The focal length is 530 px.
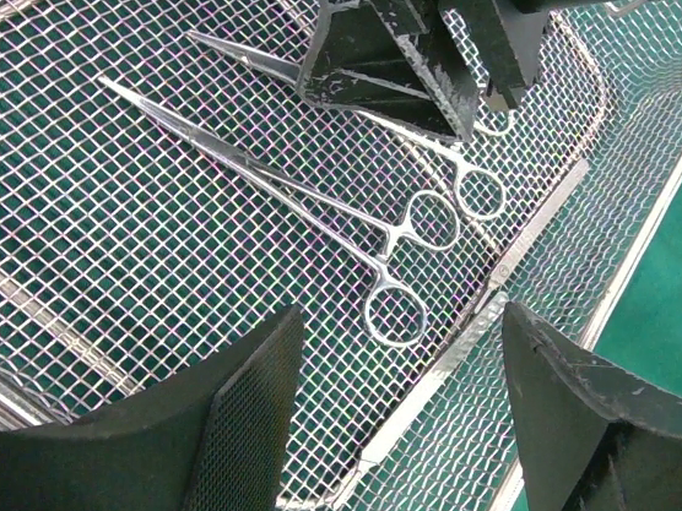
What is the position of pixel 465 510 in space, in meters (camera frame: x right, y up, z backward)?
(0.043, -0.087, -0.178)

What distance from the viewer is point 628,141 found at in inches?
11.58

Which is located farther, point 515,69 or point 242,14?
point 242,14

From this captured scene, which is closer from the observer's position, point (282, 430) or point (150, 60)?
point (282, 430)

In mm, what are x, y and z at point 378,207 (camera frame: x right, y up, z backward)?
(18, 22, -242)

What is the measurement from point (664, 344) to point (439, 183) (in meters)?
0.185

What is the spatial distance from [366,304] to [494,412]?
0.069 metres

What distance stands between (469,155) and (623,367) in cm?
15.5

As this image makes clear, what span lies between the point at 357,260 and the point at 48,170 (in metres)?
0.119

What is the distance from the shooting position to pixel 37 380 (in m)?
0.184

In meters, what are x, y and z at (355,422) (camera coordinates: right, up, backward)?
(0.006, -0.070, -0.224)

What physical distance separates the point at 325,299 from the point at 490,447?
88mm

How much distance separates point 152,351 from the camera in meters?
0.197

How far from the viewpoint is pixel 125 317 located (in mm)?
197

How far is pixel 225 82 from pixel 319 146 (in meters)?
0.046

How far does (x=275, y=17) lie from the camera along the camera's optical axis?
237mm

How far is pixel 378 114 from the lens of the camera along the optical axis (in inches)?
8.10

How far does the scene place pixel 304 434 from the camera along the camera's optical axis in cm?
21.5

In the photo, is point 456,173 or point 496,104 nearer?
point 496,104

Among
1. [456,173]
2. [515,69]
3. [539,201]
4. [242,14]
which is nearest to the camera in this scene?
[515,69]

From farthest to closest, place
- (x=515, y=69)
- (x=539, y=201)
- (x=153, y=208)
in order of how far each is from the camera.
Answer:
1. (x=539, y=201)
2. (x=153, y=208)
3. (x=515, y=69)

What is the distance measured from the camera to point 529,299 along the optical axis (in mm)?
246

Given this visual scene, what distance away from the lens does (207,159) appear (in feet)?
0.705
